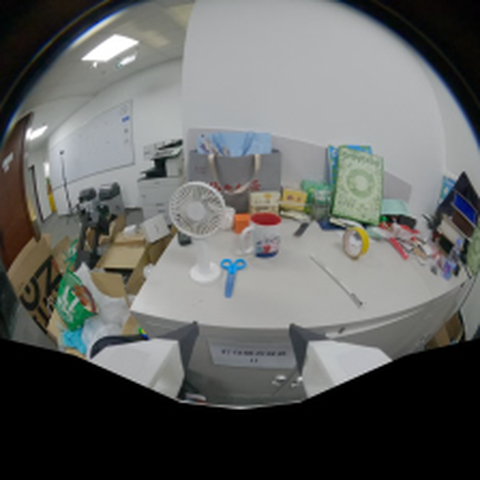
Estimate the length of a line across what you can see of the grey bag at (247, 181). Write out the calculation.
Physical size ≈ 33.4 cm
Edge pixels: (189, 181), (279, 181)
Size in the image = 279 - 189 = 90 px
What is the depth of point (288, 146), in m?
0.678
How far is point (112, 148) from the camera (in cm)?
235.5
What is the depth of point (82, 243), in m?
1.175
